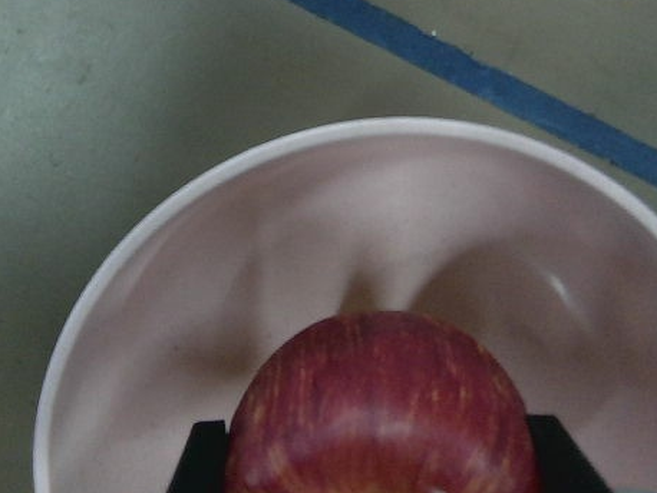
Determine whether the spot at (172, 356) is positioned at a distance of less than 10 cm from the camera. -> No.
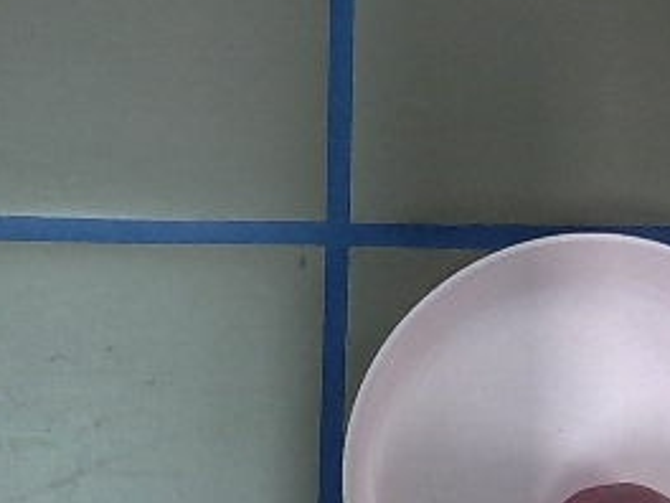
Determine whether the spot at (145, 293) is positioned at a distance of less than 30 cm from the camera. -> No.
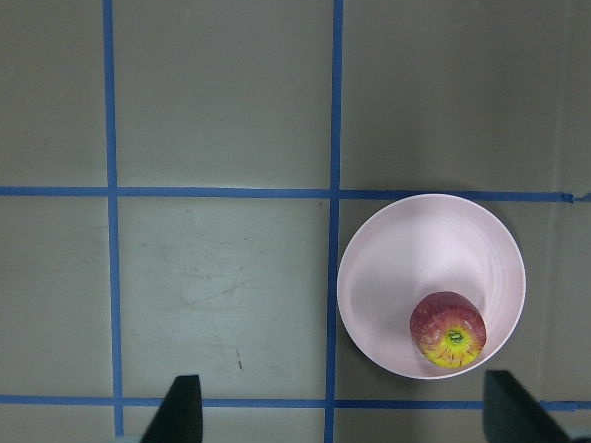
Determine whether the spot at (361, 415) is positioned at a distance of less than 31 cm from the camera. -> No.
